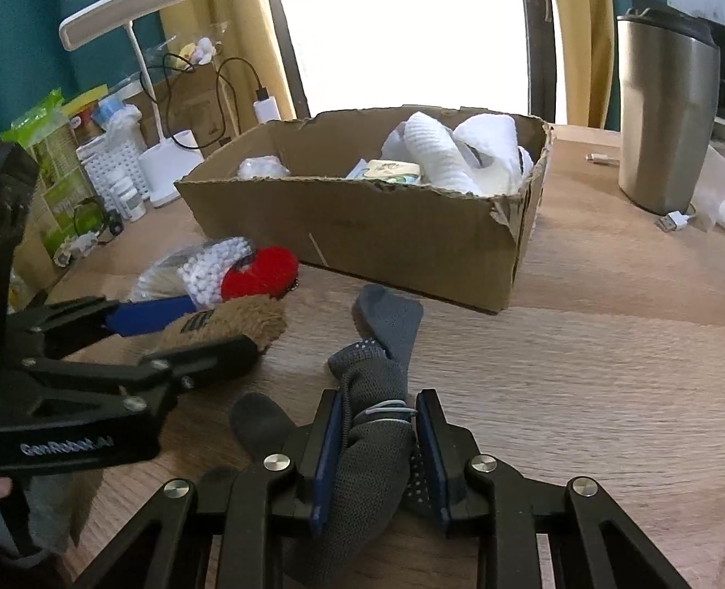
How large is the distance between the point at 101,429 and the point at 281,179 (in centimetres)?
13.5

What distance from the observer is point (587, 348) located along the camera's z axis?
0.134 meters

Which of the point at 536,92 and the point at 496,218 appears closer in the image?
the point at 496,218

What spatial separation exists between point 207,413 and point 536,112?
1.300 meters

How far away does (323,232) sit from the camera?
177mm

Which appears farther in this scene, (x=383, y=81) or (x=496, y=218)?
(x=383, y=81)

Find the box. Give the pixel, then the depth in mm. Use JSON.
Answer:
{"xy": [383, 237], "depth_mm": 157}

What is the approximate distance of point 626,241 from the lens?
17.8 cm

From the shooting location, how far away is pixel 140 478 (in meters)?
0.130

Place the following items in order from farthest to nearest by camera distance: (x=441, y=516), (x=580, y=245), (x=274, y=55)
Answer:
1. (x=274, y=55)
2. (x=580, y=245)
3. (x=441, y=516)

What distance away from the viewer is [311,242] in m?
0.192

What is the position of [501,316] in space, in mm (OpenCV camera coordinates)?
(70, 11, 161)

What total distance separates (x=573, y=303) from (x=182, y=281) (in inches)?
8.97

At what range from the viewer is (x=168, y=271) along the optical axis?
198mm

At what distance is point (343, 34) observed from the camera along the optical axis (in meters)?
0.924

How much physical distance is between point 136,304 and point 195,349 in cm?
7.5

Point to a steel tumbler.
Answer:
(663, 110)

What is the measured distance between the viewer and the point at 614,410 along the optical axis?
0.357 ft

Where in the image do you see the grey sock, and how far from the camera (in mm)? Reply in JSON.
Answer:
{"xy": [377, 445], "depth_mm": 106}

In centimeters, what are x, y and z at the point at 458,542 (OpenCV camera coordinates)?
(3.3, 8.7, 9.2)
